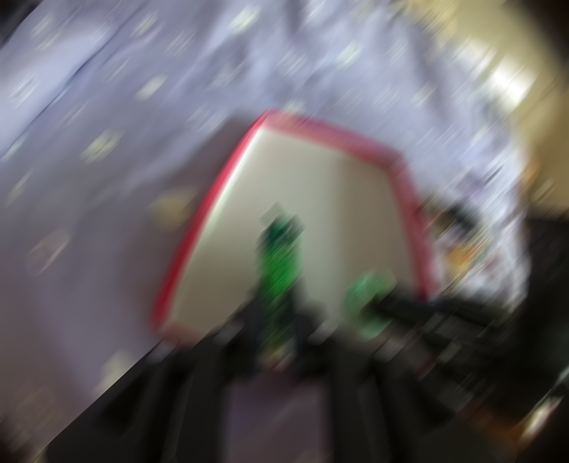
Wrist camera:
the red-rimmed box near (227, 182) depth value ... 20.8 cm.
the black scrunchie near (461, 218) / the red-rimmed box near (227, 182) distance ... 36.2 cm.
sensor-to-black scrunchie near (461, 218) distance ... 26.6 cm.
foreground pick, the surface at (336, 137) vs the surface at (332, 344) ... The surface at (332, 344).
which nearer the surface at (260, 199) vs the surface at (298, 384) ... The surface at (298, 384).
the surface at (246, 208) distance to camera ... 20.5 cm.
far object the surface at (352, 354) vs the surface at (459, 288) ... The surface at (459, 288).
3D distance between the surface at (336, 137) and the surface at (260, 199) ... 16.2 cm.
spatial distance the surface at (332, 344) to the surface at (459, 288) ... 25.6 cm.
